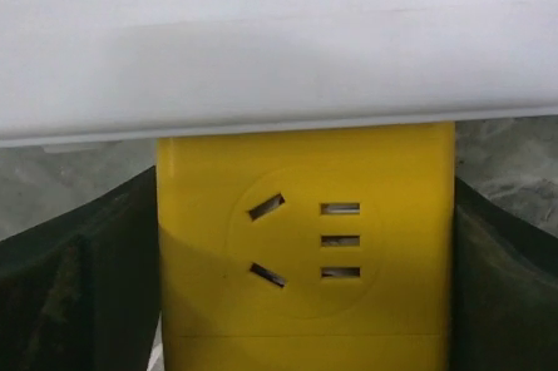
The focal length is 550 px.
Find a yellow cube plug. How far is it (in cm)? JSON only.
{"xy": [306, 283], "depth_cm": 10.4}
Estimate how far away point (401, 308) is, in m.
0.104
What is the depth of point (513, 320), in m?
0.076
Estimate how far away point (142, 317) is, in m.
0.114
